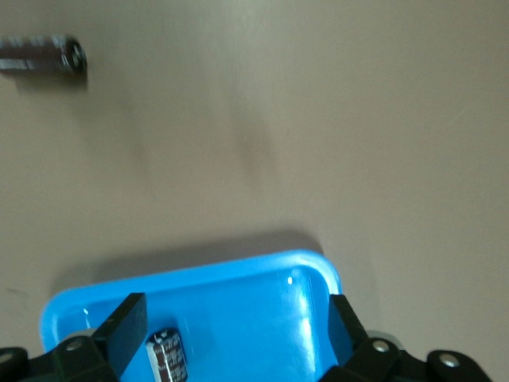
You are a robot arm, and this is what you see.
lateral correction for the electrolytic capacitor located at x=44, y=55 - 15.8 centimetres to the left
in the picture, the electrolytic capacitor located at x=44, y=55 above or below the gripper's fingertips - above
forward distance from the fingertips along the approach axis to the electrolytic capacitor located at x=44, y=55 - 9.3 centimetres
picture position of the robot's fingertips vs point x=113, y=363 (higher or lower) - higher
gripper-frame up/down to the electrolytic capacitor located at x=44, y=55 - 16.5 centimetres up
